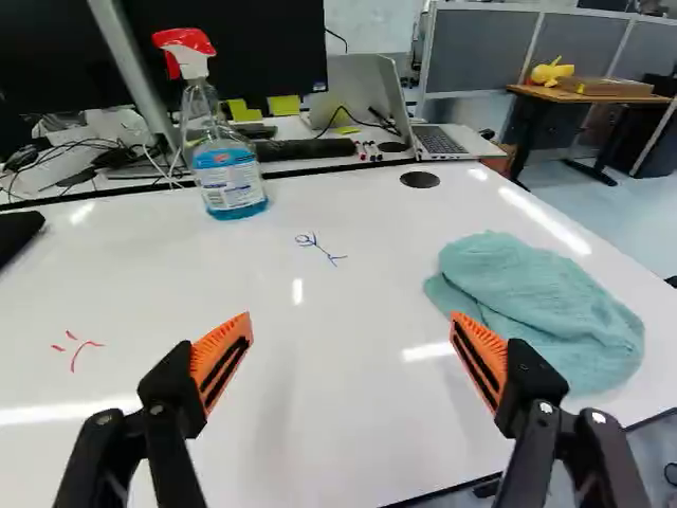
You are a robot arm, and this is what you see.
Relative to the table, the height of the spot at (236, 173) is 7.4 cm.
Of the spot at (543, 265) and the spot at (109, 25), the spot at (543, 265) is lower.
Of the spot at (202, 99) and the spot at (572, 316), the spot at (202, 99) is higher.
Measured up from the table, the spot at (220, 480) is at 0.0 cm.
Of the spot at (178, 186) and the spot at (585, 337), the spot at (178, 186) is lower.
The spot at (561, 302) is 4.2 cm above the table.
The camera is 23.8 cm above the table.
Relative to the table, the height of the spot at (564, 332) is 3.7 cm.
